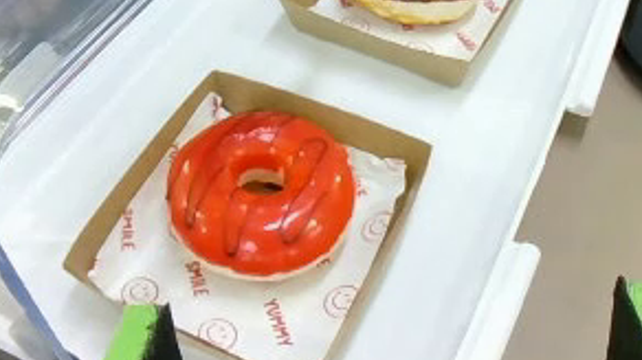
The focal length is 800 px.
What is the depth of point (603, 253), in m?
0.396
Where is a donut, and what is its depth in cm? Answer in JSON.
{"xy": [262, 181], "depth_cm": 38.5}
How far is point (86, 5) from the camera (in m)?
0.250
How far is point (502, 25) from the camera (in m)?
0.499
